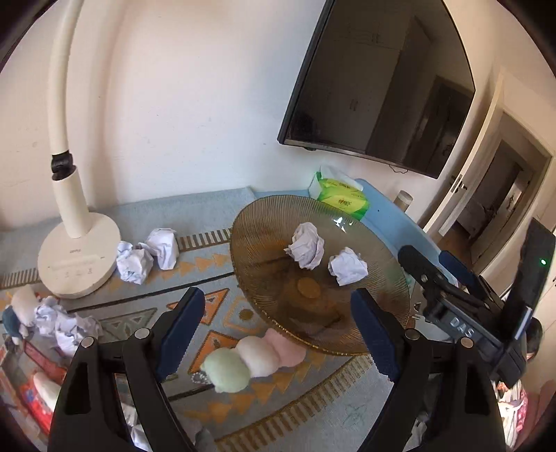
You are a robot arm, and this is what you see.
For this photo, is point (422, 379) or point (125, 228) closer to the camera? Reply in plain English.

In this photo, of point (422, 379) and point (125, 228), the one closer to the camera is point (422, 379).

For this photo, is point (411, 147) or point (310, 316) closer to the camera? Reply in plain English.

In this photo, of point (411, 147) and point (310, 316), the one closer to the camera is point (310, 316).

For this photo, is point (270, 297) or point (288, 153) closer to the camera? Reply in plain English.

In this photo, of point (270, 297) and point (288, 153), the one closer to the camera is point (270, 297).

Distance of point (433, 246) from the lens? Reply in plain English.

The camera sees point (433, 246) at a depth of 0.396 m.

